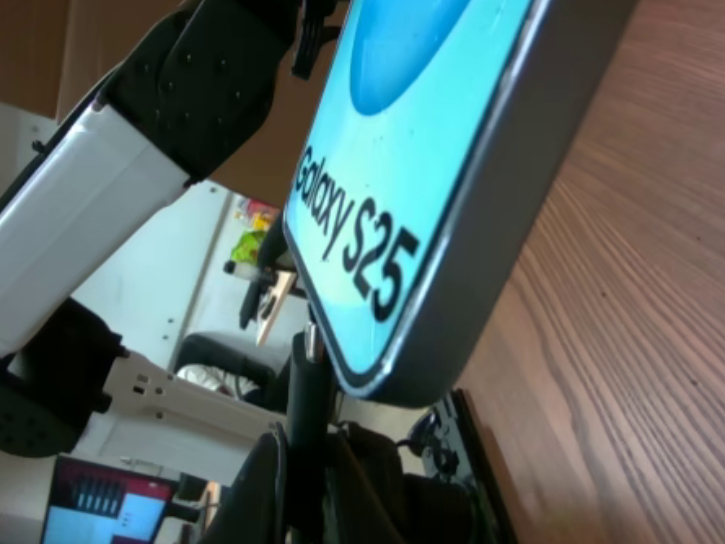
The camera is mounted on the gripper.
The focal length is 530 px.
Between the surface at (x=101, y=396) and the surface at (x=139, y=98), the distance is 21.1 centimeters.
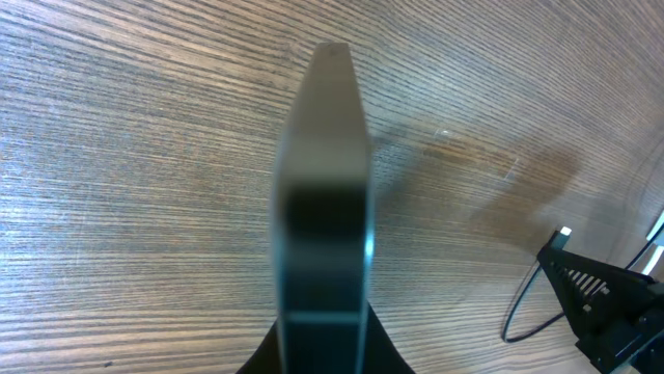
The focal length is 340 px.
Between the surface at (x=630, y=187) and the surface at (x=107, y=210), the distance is 46.2 centimeters.
